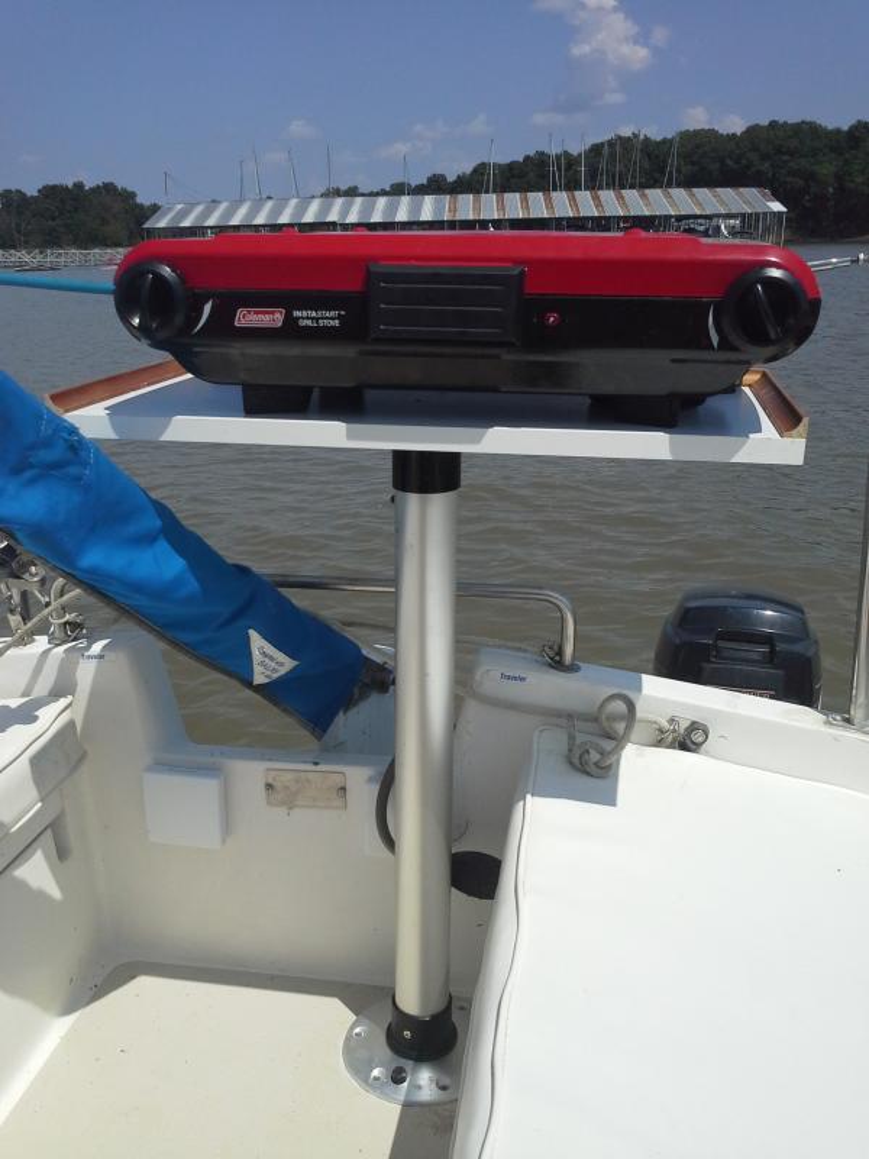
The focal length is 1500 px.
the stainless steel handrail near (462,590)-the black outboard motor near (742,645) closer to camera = The stainless steel handrail
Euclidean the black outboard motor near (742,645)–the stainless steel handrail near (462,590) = 0.692 m
